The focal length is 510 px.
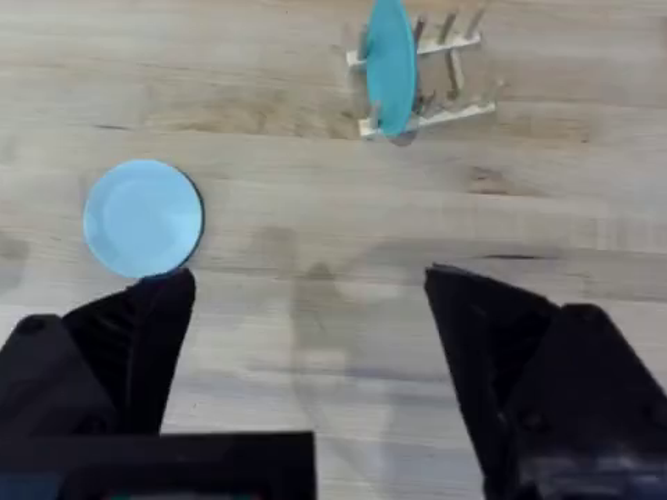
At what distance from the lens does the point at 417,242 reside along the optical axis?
1.589 feet

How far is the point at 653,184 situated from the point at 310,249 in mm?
325

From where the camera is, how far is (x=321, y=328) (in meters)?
0.48

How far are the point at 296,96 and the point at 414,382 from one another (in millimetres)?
295

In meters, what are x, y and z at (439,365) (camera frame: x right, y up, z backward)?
(0.098, -0.107, -0.478)

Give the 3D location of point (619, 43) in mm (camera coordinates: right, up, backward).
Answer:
(271, 197, -496)

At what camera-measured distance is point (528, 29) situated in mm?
496

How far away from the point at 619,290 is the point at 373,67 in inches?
12.02

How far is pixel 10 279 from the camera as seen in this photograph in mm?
481

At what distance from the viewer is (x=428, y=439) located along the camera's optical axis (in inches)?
18.66

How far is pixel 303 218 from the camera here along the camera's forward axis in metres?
0.48

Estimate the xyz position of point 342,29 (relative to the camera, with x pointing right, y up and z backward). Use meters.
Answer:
(0.008, 0.216, -0.496)

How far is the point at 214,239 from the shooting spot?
0.48m

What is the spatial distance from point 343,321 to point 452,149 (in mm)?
193

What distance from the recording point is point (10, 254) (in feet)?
1.58

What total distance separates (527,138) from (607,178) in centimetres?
8.3

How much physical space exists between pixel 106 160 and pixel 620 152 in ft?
1.61

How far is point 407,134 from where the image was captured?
1.607ft
